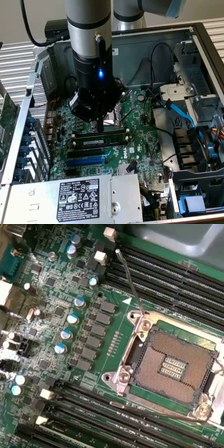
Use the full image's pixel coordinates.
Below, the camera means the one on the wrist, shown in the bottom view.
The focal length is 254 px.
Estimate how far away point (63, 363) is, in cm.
21.4
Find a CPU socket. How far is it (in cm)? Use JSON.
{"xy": [175, 364], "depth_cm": 21.1}
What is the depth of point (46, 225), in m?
0.216
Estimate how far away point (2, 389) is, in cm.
21.5
